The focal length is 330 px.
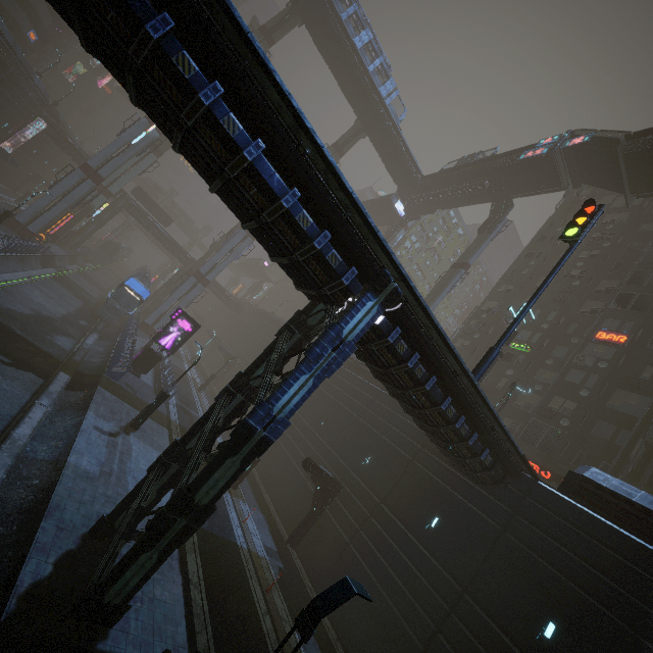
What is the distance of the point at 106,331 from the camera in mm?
32719

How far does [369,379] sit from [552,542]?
54.4ft

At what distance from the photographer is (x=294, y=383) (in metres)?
9.37

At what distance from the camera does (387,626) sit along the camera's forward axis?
15055 millimetres

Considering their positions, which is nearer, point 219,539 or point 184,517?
point 184,517

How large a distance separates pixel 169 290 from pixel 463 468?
4780cm

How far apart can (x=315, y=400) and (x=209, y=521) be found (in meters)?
15.5

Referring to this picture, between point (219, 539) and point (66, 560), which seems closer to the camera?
point (66, 560)

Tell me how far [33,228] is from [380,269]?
40783 millimetres

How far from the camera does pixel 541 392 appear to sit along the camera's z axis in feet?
97.5

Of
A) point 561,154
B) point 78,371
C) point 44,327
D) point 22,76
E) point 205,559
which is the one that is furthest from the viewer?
point 22,76

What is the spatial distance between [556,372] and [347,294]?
2933 cm

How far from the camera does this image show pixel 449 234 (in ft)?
249

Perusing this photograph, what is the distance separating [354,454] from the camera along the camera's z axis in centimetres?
2334

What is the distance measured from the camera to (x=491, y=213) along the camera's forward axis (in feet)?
132

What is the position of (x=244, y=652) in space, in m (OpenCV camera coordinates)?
(-2.75, 10.90, 10.92)

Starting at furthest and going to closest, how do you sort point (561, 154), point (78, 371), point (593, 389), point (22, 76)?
1. point (22, 76)
2. point (561, 154)
3. point (593, 389)
4. point (78, 371)

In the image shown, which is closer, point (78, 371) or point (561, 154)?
point (78, 371)

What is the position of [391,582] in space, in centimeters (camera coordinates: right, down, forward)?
(322, 1268, 1620)

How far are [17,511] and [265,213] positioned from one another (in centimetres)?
1152

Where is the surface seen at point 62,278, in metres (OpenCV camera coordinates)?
(-30.39, -5.58, 37.62)

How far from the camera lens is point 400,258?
68.8 metres

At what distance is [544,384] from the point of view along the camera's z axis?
30047 mm
